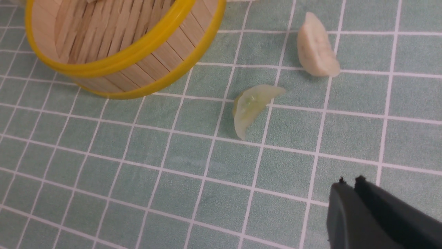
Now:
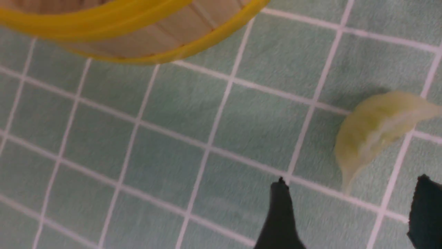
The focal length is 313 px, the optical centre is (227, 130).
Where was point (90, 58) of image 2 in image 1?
[108, 99]
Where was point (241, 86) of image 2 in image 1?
[188, 99]
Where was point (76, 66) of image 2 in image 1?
[100, 104]
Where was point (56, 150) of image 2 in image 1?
[86, 149]
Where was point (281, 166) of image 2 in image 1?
[210, 133]
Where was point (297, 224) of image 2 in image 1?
[220, 161]
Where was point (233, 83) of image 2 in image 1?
[184, 98]
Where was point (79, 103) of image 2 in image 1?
[100, 122]
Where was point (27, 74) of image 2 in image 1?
[71, 113]
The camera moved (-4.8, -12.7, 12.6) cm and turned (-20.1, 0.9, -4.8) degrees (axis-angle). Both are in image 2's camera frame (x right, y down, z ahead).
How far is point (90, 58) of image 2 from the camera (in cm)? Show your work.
Same point in image 1: (108, 99)
Lens distortion: small
With the camera's turn undone = (108, 99) rotated by (20.1, -0.9, 4.8) degrees = (97, -33)
Shift in y = -33 - 58 = -91 px
Pixels from centre = -33 - 130 = -163 px
Depth = (focal length * move down - pixels from centre * move ahead) / shift = (313 * (-12.7) - (-163) * 12.6) / (-91) = (-3975.1 - (-2053.8)) / (-91) = -1921.3 / (-91) = 21.1 cm
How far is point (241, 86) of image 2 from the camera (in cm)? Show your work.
Same point in image 1: (188, 99)
Lens distortion: small
With the camera's turn undone = (188, 99) rotated by (20.1, -0.9, 4.8) degrees = (187, -25)
Shift in y = -25 - 86 = -111 px
Pixels from centre = -25 - 130 = -155 px
Depth = (focal length * move down - pixels from centre * move ahead) / shift = (313 * (-12.7) - (-155) * 12.6) / (-111) = (-3975.1 - (-1953)) / (-111) = -2022.1 / (-111) = 18.2 cm
